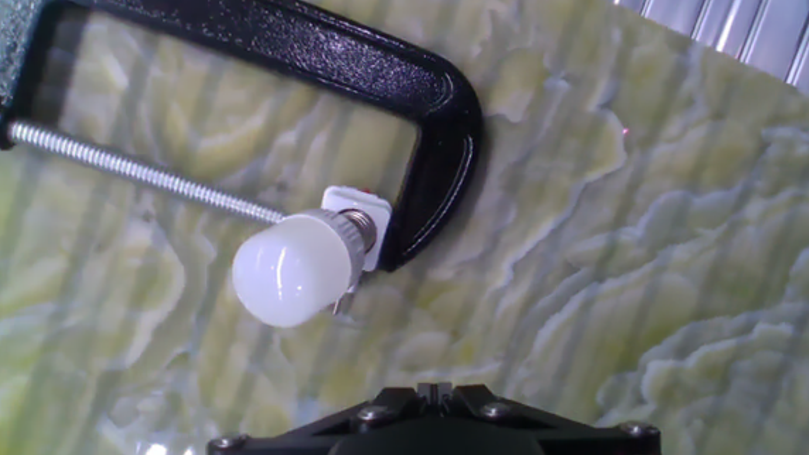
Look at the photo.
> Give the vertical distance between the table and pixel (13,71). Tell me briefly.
Pixel (13,71) is 0.8 in above the table.
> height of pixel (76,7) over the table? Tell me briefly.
Measured up from the table, pixel (76,7) is at 0.0 in.
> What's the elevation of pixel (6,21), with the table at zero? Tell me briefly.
Relative to the table, the height of pixel (6,21) is 0.6 in.
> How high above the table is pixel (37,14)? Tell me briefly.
Measured up from the table, pixel (37,14) is at 0.6 in.
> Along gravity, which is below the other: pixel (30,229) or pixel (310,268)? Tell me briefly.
The one that's lower is pixel (30,229).
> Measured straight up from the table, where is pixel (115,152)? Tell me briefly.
Measured up from the table, pixel (115,152) is at 0.7 in.
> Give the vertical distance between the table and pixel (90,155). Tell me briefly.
Pixel (90,155) is 0.9 in above the table.
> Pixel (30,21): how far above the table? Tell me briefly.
Measured up from the table, pixel (30,21) is at 0.6 in.
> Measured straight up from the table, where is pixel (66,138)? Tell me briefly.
Measured up from the table, pixel (66,138) is at 0.8 in.
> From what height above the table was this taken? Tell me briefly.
The lens's height over the table is 16.2 in.
